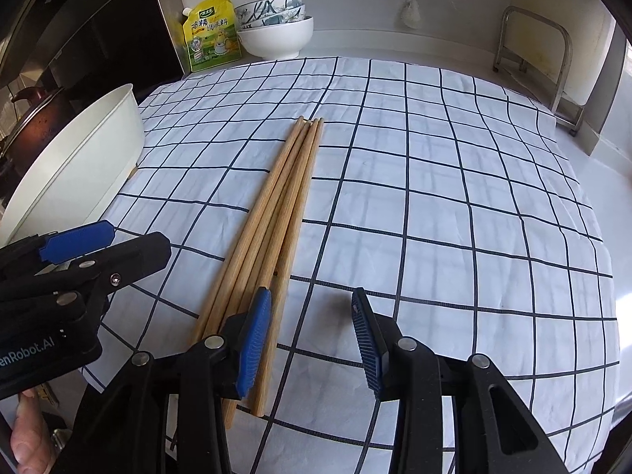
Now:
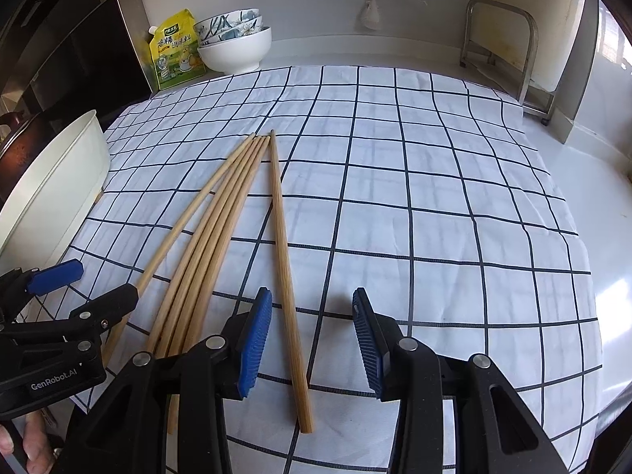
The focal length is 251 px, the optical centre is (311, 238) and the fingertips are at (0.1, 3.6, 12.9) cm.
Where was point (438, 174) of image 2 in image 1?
[489, 174]
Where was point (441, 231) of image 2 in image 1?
[495, 226]
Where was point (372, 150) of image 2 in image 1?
[428, 145]
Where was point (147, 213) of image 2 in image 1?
[195, 190]
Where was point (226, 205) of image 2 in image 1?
[289, 186]
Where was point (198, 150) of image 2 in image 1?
[248, 129]
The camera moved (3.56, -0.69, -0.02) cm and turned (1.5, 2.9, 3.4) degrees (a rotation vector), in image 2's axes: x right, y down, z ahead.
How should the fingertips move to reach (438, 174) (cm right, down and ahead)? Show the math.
Same point in image 1: (489, 174)
Lens distortion: too large to triangulate
Estimated depth ~ 17.3 cm
Right of the camera ~ 9.9 cm
Down from the camera ~ -5.0 cm
Offset = (right, down, depth) - fingertips = (9.9, -5.0, 17.3) - (0.1, 3.6, 12.9) = (9.8, -8.6, 4.4) cm
Is that point where the fingertips would close? no
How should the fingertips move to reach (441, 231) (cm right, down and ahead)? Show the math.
Same point in image 1: (495, 226)
Lens distortion: too large to triangulate
Estimated depth ~ 14.5 cm
Right of the camera ~ 8.3 cm
Down from the camera ~ -0.5 cm
Offset = (right, down, depth) - fingertips = (8.3, -0.5, 14.5) - (0.1, 3.6, 12.9) = (8.2, -4.1, 1.6) cm
Is that point where the fingertips would close? no
